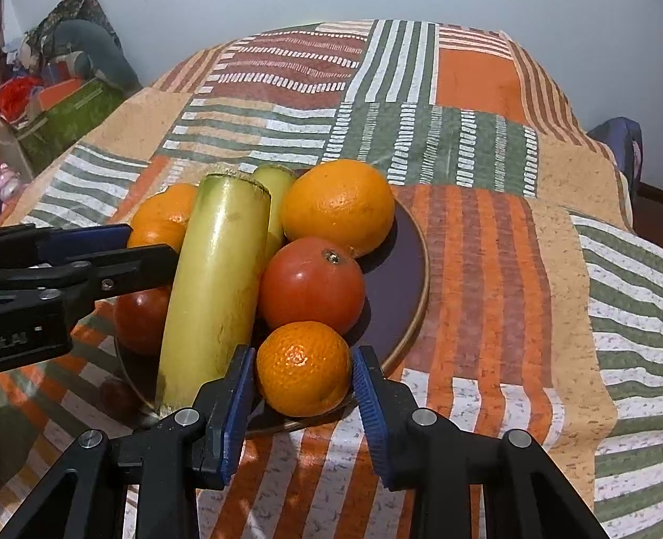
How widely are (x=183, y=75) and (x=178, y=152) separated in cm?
15.9

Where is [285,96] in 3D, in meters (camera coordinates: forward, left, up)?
(0.355, 0.052, 0.212)

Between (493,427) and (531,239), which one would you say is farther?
(531,239)

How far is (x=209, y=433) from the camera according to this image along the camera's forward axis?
0.227 ft

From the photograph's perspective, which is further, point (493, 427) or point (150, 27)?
point (150, 27)

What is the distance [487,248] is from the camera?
0.186 metres

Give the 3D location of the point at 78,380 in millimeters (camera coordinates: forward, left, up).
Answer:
(153, 161, -71)

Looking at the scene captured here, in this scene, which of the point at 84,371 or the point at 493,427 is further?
the point at 84,371

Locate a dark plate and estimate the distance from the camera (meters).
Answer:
(394, 286), 0.164 meters

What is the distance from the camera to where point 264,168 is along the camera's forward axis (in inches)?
8.32

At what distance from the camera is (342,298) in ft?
0.433

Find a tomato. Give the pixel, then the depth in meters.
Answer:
(310,286), 0.131 meters

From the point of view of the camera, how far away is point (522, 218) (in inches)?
7.84

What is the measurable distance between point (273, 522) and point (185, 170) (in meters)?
0.335

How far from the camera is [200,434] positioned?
70mm

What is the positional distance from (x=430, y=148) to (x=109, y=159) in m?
0.366

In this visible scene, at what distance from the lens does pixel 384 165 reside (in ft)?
0.969

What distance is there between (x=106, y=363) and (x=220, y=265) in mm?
123

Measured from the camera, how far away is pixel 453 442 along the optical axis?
0.067 meters
